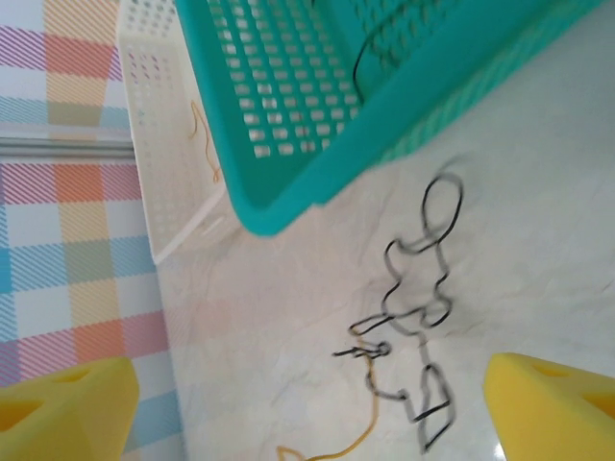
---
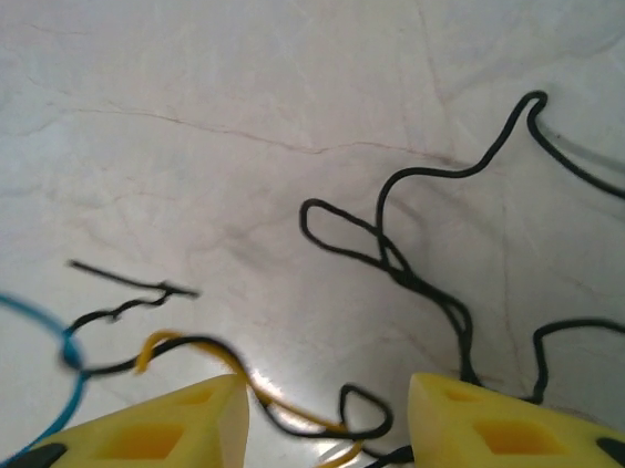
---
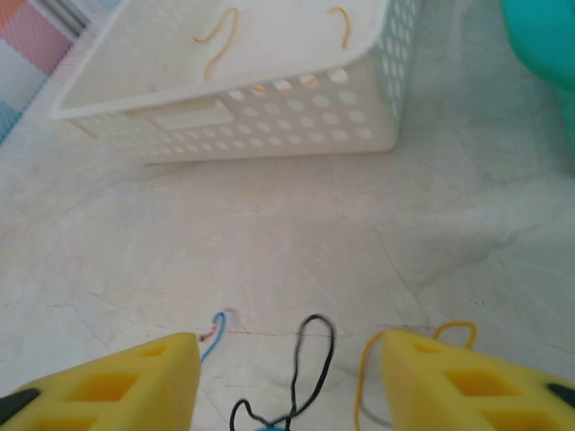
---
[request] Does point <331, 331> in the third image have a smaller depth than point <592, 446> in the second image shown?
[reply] No
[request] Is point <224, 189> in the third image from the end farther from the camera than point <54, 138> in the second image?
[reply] Yes
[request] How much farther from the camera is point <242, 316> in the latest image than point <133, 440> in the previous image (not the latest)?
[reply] 13.3 centimetres
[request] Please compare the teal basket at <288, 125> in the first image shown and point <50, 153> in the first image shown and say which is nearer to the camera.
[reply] The teal basket at <288, 125> in the first image shown
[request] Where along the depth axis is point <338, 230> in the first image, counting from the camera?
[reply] 29.3 centimetres
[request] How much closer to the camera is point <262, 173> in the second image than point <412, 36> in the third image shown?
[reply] 9.7 centimetres
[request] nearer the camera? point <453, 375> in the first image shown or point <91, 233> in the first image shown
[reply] Point <453, 375> in the first image shown
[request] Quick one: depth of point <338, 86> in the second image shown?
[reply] 12.7 centimetres
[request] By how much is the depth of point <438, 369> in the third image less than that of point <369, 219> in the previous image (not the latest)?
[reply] 5.0 centimetres
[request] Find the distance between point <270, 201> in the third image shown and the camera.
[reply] 23.7 centimetres
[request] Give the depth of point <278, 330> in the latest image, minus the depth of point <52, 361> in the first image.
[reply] -51.5 centimetres
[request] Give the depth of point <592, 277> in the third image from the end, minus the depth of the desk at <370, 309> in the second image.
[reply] 4.2 centimetres
